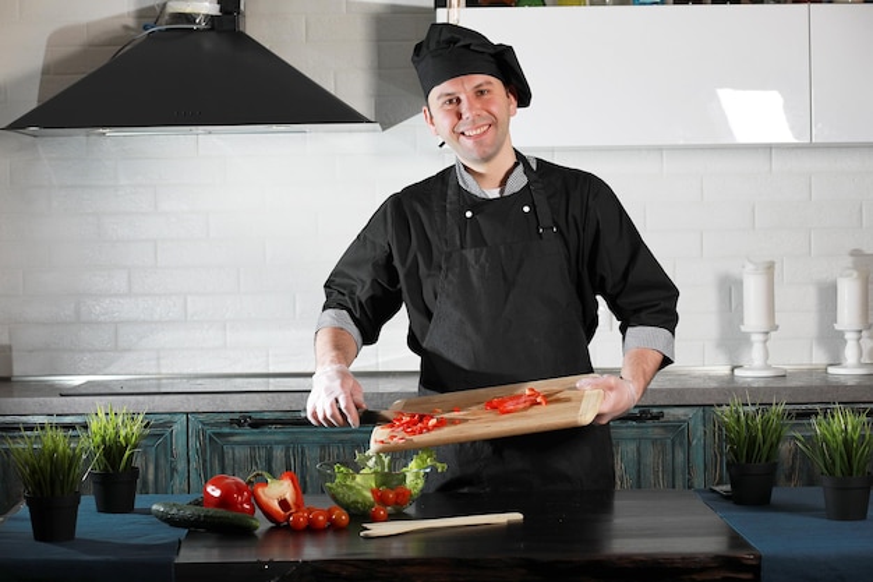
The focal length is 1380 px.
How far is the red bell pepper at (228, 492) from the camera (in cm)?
287.1
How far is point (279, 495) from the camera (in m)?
2.84
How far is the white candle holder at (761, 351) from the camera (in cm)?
507.8
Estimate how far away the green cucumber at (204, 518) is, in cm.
275.2
